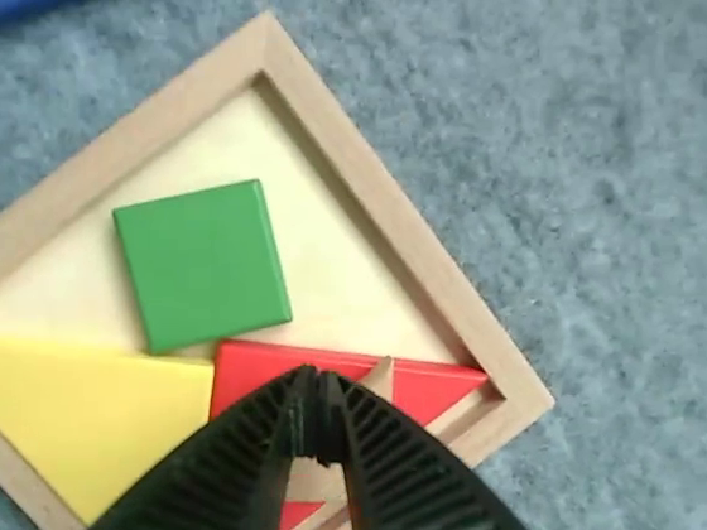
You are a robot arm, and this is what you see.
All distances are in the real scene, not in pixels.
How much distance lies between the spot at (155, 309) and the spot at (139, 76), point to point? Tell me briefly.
Straight-line distance, the spot at (155, 309) to the spot at (139, 76): 5.7cm.

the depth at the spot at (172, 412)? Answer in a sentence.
From the viewpoint of this photo, the spot at (172, 412) is 13.8cm away.

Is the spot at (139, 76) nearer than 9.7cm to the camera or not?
Nope

